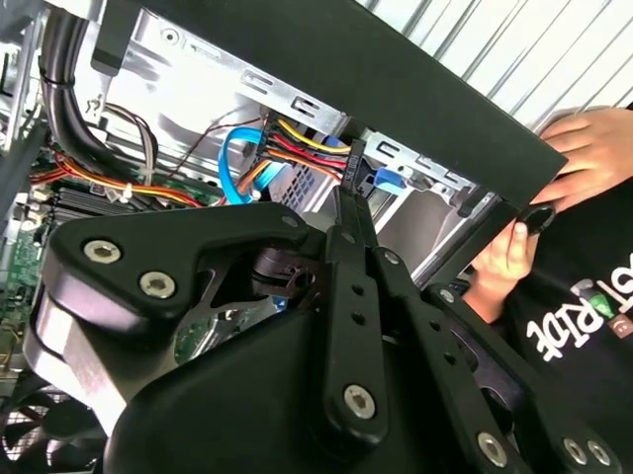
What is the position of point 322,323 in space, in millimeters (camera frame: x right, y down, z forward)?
(1, 19, 82)

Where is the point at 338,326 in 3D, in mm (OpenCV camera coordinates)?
(5, 18, 79)

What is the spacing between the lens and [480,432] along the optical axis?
0.226 feet

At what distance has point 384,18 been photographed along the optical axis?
12.18 inches

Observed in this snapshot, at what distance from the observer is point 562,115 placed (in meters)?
0.417

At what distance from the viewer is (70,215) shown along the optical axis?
320 mm

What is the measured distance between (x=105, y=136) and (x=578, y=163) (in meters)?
0.443

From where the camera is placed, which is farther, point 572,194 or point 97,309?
point 572,194

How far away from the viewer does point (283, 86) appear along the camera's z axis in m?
0.149

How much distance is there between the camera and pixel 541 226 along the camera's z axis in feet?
1.511

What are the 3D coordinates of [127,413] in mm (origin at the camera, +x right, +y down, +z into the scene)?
(-28, 26, 57)

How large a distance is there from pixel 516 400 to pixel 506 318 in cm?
57.7

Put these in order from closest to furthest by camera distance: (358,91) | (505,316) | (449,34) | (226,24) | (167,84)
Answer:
1. (226,24)
2. (358,91)
3. (167,84)
4. (449,34)
5. (505,316)

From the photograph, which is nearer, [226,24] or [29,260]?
[226,24]

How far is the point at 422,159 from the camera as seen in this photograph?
7.51 inches

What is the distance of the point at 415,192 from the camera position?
0.297 m

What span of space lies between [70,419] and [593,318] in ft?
1.892

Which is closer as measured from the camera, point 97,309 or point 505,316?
point 97,309

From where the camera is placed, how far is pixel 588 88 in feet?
1.319

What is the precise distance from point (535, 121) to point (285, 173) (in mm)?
306

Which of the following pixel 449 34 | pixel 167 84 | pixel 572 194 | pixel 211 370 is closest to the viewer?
pixel 211 370

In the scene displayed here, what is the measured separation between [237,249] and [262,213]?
0.016m

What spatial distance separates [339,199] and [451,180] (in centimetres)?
8.3
